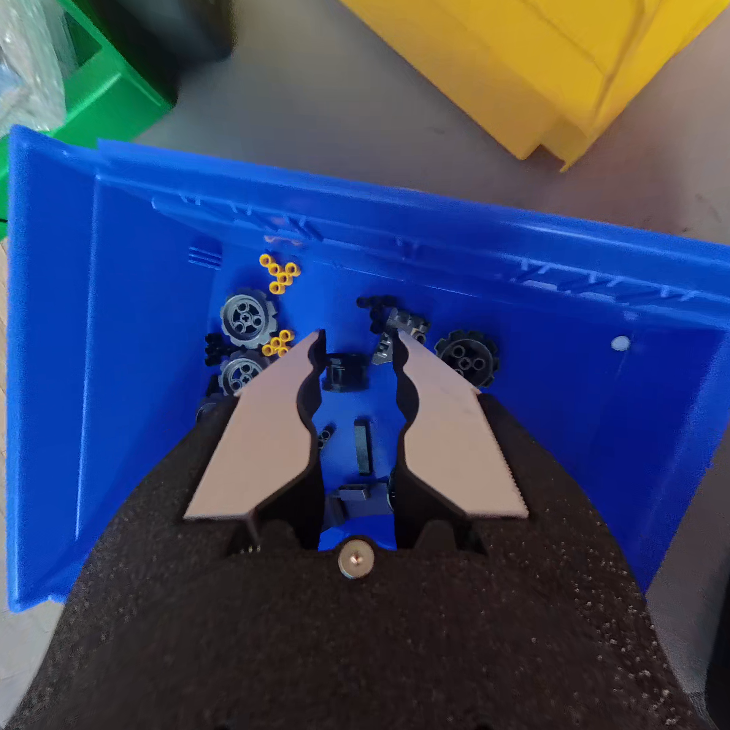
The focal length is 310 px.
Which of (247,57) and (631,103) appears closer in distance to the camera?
(631,103)

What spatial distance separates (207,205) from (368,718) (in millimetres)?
161

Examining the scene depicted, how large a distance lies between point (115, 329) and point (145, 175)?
79 mm

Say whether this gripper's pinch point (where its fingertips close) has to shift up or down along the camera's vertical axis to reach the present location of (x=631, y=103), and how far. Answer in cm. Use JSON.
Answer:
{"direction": "up", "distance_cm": 12.2}

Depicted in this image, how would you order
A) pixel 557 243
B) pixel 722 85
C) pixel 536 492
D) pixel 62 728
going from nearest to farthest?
pixel 62 728 < pixel 536 492 < pixel 557 243 < pixel 722 85

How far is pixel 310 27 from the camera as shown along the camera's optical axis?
17.8cm

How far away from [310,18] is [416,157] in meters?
0.100

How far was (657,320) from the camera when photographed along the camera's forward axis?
141 mm

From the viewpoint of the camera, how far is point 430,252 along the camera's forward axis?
0.125 metres

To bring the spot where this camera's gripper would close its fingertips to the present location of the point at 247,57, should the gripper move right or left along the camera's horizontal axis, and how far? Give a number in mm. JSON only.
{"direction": "left", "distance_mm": 71}

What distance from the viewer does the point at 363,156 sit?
0.607ft

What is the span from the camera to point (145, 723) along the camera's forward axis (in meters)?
0.037

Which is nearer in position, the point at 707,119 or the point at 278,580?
the point at 278,580

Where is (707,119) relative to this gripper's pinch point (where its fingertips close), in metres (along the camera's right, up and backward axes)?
(0.174, 0.110, -0.003)

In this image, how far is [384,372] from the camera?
0.661 feet

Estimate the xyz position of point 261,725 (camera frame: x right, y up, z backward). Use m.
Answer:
(-0.012, -0.043, -0.037)

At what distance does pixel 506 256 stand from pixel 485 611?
0.344 ft

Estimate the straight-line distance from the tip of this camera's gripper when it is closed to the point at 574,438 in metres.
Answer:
0.146

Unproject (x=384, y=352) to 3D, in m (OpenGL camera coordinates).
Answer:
(0.012, 0.008, -0.191)

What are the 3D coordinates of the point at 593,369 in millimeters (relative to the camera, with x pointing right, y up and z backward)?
(134, -3, -180)

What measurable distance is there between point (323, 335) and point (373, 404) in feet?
0.262

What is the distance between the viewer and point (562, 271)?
0.364ft

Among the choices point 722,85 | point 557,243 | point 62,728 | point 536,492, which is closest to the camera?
point 62,728

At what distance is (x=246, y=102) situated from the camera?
0.625 feet

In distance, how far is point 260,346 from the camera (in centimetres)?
20.8

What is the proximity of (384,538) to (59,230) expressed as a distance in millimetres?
244
